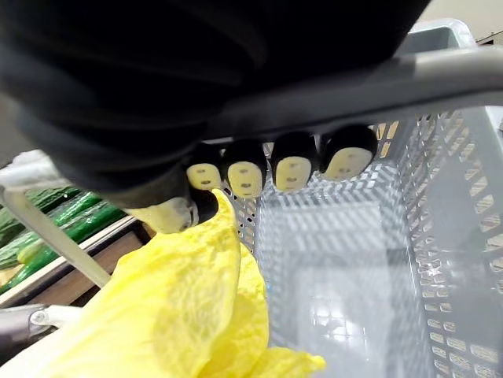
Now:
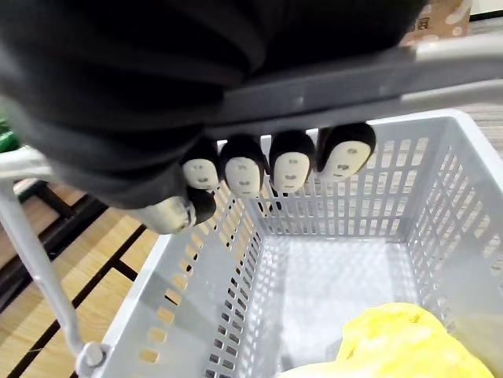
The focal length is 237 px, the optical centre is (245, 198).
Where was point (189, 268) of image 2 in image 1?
hidden
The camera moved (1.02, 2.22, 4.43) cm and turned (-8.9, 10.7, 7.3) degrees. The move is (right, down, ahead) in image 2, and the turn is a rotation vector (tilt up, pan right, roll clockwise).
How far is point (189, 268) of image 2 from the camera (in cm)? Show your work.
Match in image 1: hidden, so can't triangulate
Estimated depth: about 24.3 cm
